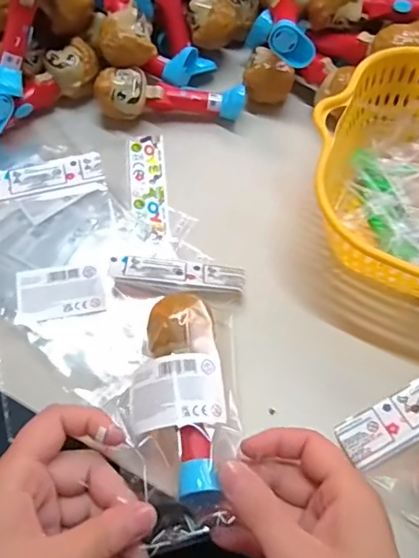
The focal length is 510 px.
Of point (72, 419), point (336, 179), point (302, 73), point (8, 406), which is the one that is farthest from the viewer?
point (302, 73)

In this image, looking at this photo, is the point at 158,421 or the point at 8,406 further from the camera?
the point at 8,406

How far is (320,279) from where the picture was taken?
38.7 centimetres

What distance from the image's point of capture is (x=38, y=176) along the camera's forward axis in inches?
16.01

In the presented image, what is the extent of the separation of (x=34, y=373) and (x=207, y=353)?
4.82 inches

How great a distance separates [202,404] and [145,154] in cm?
22.8

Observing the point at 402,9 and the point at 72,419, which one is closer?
the point at 72,419

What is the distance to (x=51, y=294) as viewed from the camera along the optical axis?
14.24 inches

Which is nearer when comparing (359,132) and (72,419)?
(72,419)

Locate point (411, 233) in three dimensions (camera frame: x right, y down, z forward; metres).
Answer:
(0.145, -0.033, 0.367)

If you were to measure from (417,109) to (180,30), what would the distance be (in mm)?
217

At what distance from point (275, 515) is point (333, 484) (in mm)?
35

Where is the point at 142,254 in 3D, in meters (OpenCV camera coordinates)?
(-0.051, -0.019, 0.384)

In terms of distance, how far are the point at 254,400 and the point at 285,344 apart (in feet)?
0.154

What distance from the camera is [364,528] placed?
262 mm

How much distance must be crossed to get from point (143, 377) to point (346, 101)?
0.238 metres

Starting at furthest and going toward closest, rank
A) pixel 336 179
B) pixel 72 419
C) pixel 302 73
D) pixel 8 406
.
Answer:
pixel 302 73 → pixel 336 179 → pixel 8 406 → pixel 72 419

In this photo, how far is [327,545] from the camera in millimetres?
257

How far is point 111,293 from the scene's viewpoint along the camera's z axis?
367 mm

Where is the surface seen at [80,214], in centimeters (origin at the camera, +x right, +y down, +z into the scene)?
(-10.2, -5.1, 40.0)

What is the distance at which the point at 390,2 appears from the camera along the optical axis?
42.8 cm

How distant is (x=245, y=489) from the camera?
0.271 meters

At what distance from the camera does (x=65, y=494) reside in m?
0.286
